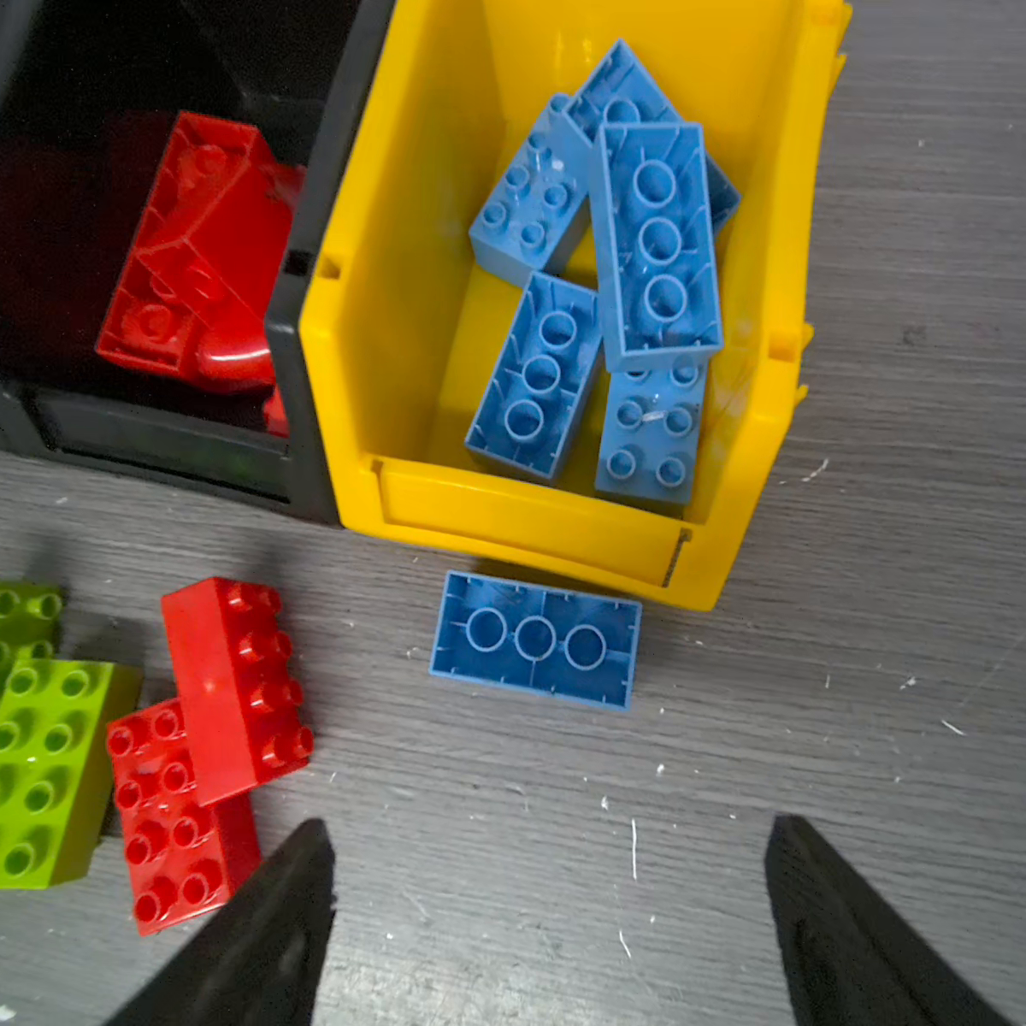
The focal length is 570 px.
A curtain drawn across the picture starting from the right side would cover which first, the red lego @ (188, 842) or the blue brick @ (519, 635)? the blue brick
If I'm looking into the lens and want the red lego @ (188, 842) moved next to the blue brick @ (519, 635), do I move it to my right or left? left
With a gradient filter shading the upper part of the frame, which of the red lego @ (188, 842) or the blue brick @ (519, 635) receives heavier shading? the blue brick
